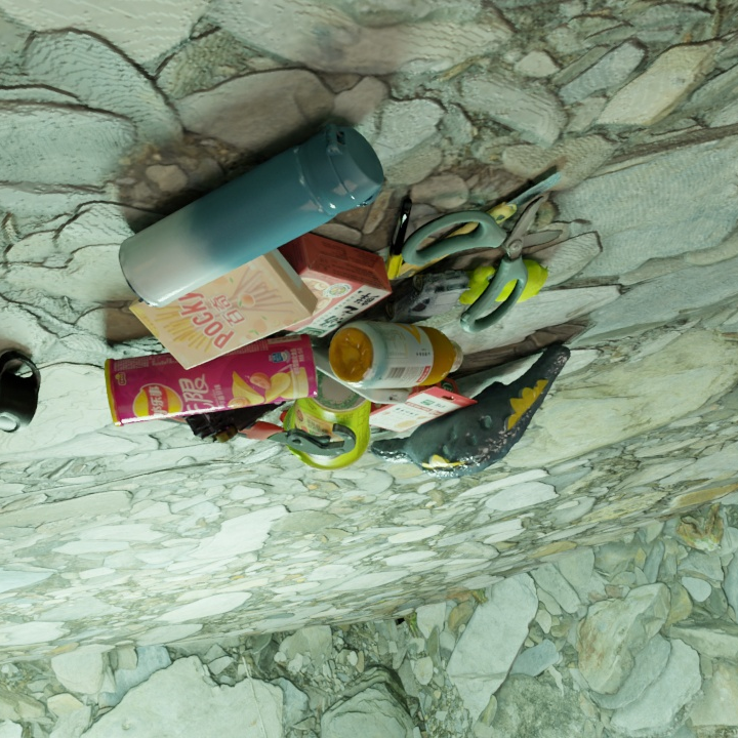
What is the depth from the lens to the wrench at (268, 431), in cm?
109.1
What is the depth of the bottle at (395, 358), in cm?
98.6
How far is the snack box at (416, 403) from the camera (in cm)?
123.7
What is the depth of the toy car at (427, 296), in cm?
97.5
